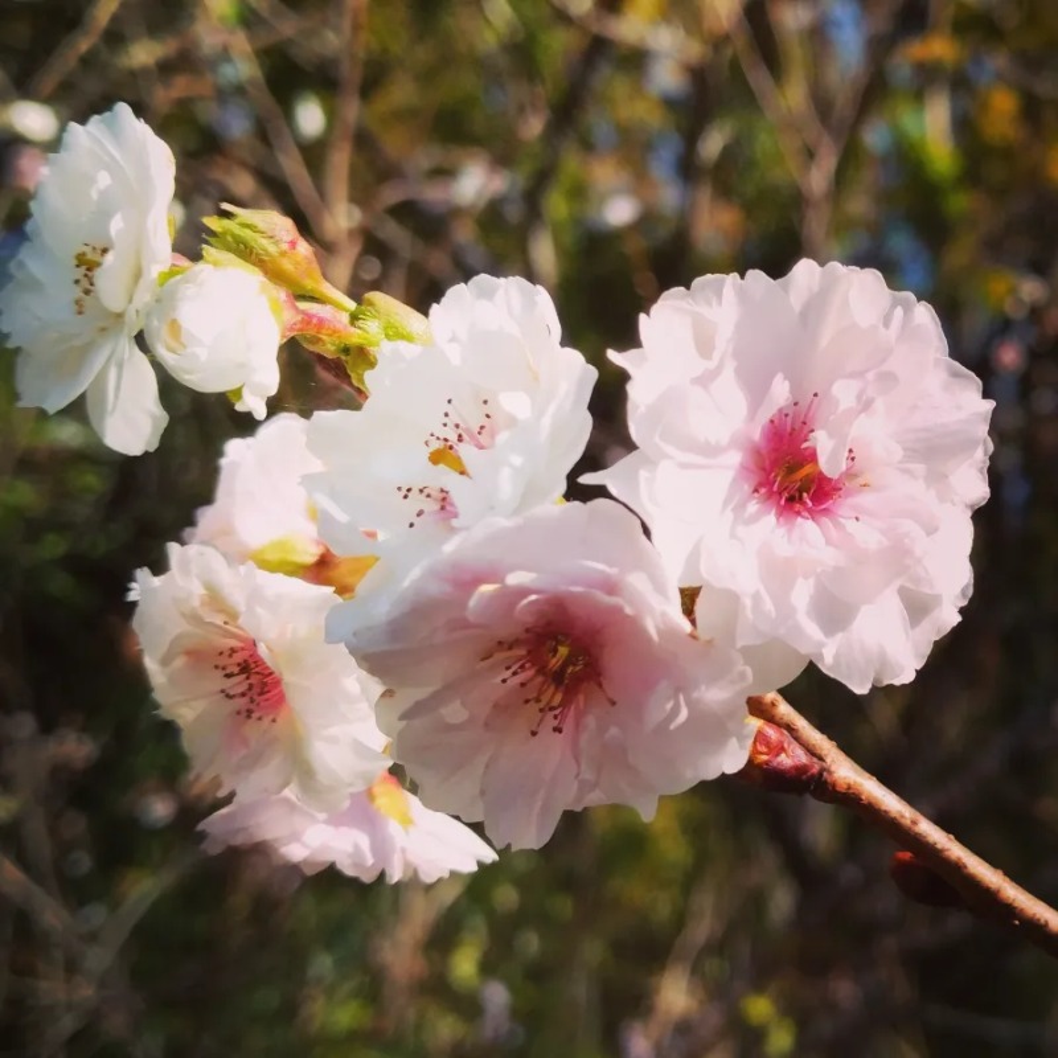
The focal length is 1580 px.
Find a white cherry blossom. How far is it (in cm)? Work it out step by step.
Location: (810, 467)
Opposite edges: (734, 277), (889, 681)
Size in the image = √((889 - 734)² + (681 - 277)²) = 433 px
Real size ≈ 3.8 cm
Depth = focal length × real size / size in the image = 1580 × 3.8 / 433 = 13.9 cm
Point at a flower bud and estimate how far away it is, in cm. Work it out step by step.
Location: (275, 251)
Opposite edges: (204, 217), (355, 307)
Size in the image = √((355 - 204)² + (307 - 217)²) = 176 px
Real size ≈ 1.6 cm
Depth = focal length × real size / size in the image = 1580 × 1.6 / 176 = 14.4 cm
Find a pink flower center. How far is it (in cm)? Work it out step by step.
Location: (549, 675)
Opposite edges: (499, 640), (614, 704)
Size in the image = √((614 - 499)² + (704 - 640)²) = 132 px
Real size ≈ 1.1 cm
Depth = focal length × real size / size in the image = 1580 × 1.1 / 132 = 13.2 cm
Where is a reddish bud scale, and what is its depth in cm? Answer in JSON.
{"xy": [780, 762], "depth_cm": 13.2}
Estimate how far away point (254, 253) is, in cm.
14.6
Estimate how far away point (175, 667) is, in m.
0.156
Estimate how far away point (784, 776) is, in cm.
13.3
